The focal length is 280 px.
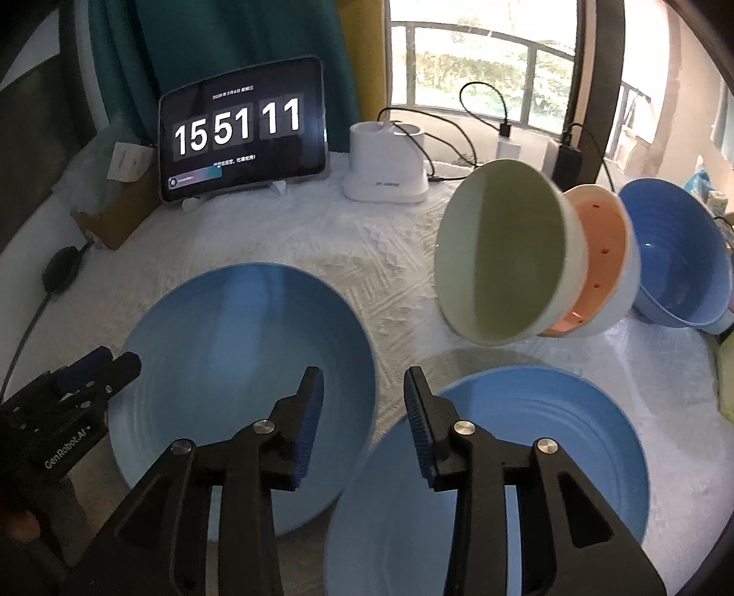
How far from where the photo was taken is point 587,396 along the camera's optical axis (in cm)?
12.3

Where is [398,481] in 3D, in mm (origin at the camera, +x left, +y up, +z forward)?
(-17, -90, 118)

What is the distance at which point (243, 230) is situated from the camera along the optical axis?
278 millimetres

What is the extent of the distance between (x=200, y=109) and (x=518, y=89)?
182.0 centimetres

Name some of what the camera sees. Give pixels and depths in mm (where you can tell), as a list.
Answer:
- blue bowl (679, 257)
- peach strainer bowl (597, 257): 166 mm

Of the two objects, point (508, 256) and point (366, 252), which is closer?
point (508, 256)

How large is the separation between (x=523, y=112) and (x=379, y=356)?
76.82 inches

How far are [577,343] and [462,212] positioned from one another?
14.1 cm

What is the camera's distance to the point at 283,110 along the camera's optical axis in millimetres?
289

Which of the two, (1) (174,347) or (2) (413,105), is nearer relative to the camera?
(1) (174,347)

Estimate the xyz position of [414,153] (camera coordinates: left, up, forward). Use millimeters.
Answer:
(-60, 170, 295)

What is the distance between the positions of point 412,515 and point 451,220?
20.0 cm

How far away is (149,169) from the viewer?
11.35 inches

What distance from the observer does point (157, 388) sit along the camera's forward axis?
0.158 m

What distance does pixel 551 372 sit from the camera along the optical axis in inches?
5.18

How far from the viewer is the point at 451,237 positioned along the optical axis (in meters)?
0.211

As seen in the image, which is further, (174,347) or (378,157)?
(378,157)

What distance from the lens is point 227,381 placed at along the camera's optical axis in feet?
0.550
